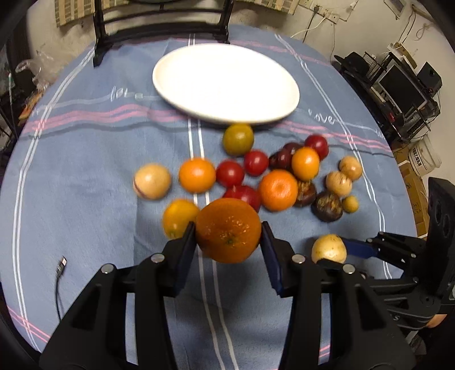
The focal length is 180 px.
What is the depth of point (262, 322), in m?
0.138
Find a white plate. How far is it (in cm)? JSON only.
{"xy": [218, 82], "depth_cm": 27.2}
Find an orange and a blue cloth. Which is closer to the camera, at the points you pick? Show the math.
Orange: at (228, 225), depth ≈ 9.9 cm
Blue cloth: at (93, 117), depth ≈ 19.8 cm
Depths: 9.9 < 19.8
Closer to the camera: orange
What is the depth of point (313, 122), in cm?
28.2
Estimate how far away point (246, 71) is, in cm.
30.5
